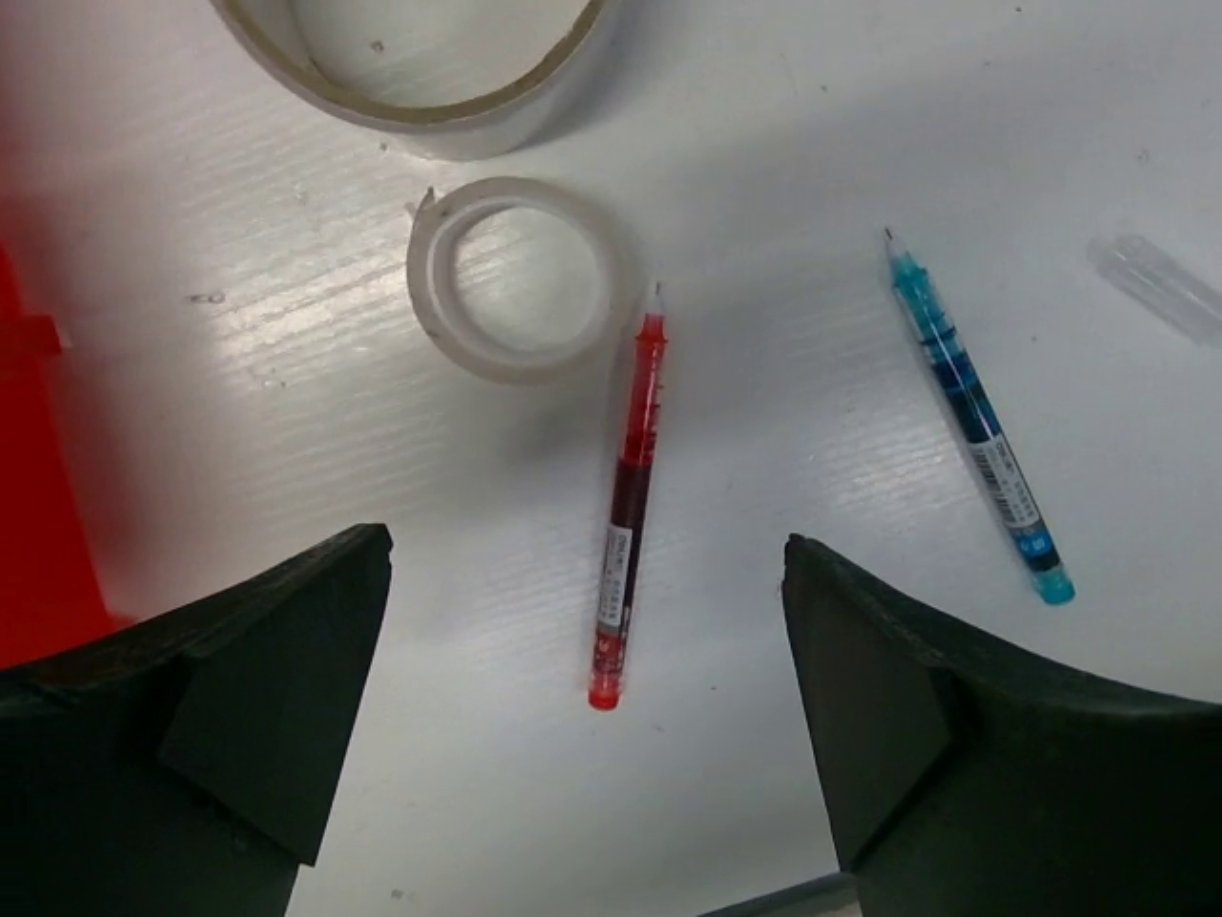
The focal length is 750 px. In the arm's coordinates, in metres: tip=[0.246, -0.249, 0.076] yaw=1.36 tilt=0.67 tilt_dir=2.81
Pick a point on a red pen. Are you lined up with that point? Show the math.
Red pen: at (625, 530)
Spot straight below the gripper: (570, 477)
Error right in the picture ≈ 0.015 m
Error up in the picture ≈ -0.014 m
Picture right, in the arm's axes = (cos(yaw), sin(yaw)) = (cos(1.36), sin(1.36)) = (0.209, 0.978)
Picture up, in the arm's axes = (-sin(yaw), cos(yaw)) = (-0.978, 0.209)
Move = error right × picture right + error up × picture up = 0.015 × (0.209, 0.978) + (-0.014) × (-0.978, 0.209) = (0.017, 0.012) m
New position = tip + move = (0.246, -0.249) + (0.017, 0.012) = (0.263, -0.237) m
Distance to move = √(0.017² + 0.012²) = 0.021 m
Lined up (within 0.02 m)? 0.021 ≥ 0.02, so no
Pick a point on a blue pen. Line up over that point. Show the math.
Blue pen: at (951, 367)
Spot straight below the gripper: (570, 477)
Error right in the picture ≈ 0.102 m
Error up in the picture ≈ 0.031 m
Picture right, in the arm's axes = (cos(yaw), sin(yaw)) = (cos(1.36), sin(1.36)) = (0.209, 0.978)
Picture up, in the arm's axes = (-sin(yaw), cos(yaw)) = (-0.978, 0.209)
Move = error right × picture right + error up × picture up = 0.102 × (0.209, 0.978) + 0.031 × (-0.978, 0.209) = (-0.009, 0.106) m
New position = tip + move = (0.246, -0.249) + (-0.009, 0.106) = (0.237, -0.143) m
Distance to move = √((-0.009)² + 0.106²) = 0.106 m
Lined up to begin with (within 0.02 m)? 0.106 ≥ 0.02, so no
